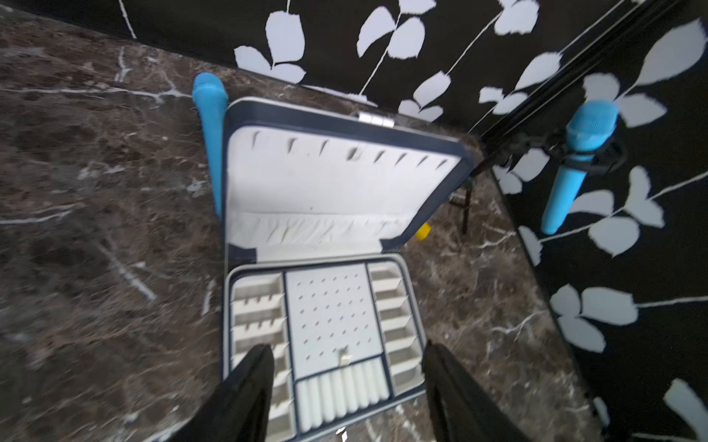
Question: If the lid is pushed straight away from the blue microphone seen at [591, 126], which way does the lid slide in the image, right or left?
(1) right
(2) left
Answer: 2

Question: The arm must reach the blue microphone, starting from the lid; which direction across the image is that, left or right?
(1) right
(2) left
Answer: 1

